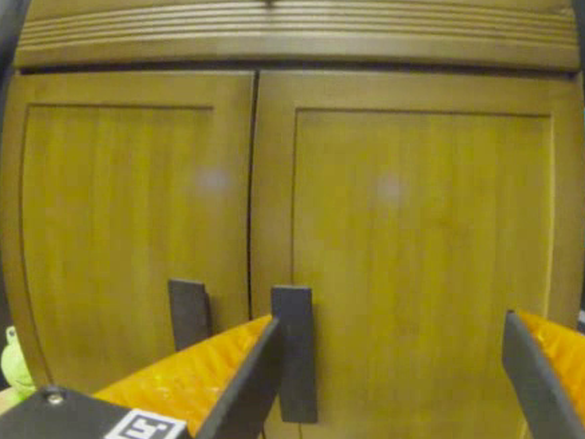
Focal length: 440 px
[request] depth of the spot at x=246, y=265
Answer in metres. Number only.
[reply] 0.352
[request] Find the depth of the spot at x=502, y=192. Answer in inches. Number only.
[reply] 12.2
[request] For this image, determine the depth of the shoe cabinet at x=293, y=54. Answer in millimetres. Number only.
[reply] 333
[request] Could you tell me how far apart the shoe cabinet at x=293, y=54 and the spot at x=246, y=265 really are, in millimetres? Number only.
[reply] 202
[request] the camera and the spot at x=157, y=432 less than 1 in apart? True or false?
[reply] False.
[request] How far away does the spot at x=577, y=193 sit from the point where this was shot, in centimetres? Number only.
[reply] 29.8
